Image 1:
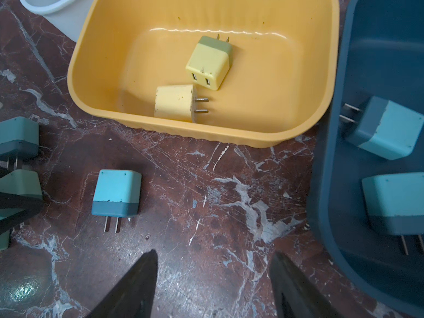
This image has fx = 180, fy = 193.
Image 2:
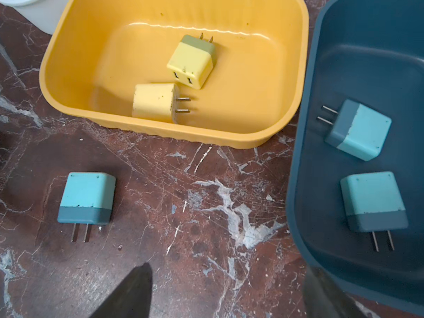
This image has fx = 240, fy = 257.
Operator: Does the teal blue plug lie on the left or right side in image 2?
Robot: Left.
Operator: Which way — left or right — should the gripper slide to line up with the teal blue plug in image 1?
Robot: Left.
